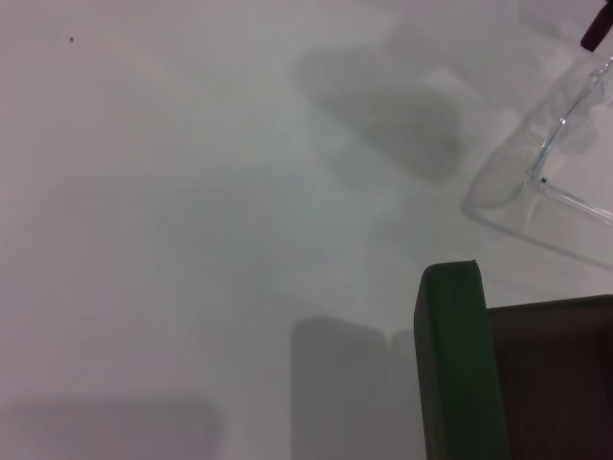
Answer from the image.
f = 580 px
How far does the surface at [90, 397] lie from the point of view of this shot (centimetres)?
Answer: About 26.9 cm.
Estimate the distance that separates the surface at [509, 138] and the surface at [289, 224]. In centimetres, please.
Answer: Looks like 13.4 cm.
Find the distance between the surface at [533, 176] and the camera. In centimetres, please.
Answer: 32.0 cm or so.
